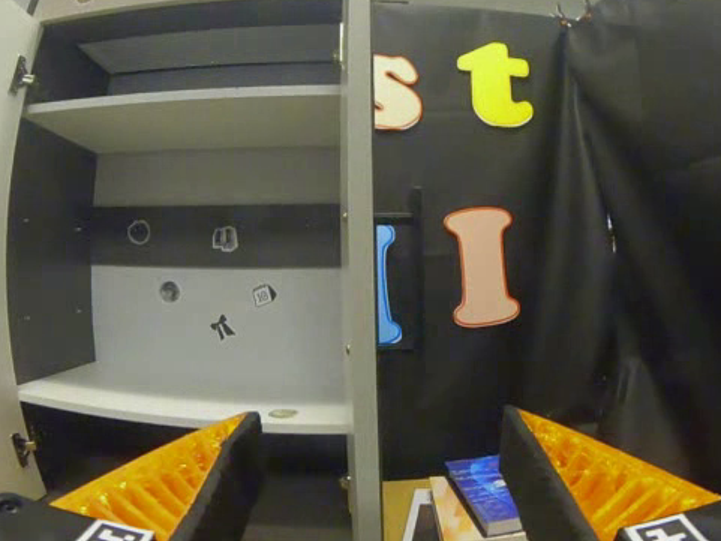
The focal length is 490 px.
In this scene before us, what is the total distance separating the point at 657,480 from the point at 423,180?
1.045 meters

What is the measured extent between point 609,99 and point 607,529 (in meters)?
1.162

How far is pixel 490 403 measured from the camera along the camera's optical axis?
1086mm

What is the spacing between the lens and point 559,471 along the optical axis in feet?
0.372

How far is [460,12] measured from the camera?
1.116m

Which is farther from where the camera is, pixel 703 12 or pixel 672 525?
pixel 703 12

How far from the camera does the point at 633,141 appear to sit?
35.82 inches

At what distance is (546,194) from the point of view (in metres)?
1.119

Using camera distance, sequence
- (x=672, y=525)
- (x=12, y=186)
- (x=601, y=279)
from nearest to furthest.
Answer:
(x=672, y=525)
(x=12, y=186)
(x=601, y=279)

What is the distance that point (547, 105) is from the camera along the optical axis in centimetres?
112.5

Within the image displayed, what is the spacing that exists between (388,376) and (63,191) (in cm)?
78.8

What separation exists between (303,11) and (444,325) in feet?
2.619

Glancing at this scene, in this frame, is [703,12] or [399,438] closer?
[703,12]

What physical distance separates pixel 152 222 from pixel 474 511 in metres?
0.750

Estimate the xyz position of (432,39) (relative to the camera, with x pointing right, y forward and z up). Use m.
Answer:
(0.184, 1.106, 0.672)

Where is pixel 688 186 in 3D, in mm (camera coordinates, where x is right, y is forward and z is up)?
(617, 745, 161)

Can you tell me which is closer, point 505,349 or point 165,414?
point 165,414

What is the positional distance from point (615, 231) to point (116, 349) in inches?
43.73

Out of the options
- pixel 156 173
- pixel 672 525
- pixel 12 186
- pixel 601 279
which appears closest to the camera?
pixel 672 525

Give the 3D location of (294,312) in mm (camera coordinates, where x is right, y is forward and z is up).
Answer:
(-111, 811, -82)

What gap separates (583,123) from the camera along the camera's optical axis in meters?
1.099

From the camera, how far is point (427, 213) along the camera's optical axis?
3.576 ft

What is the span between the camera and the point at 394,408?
3.510ft
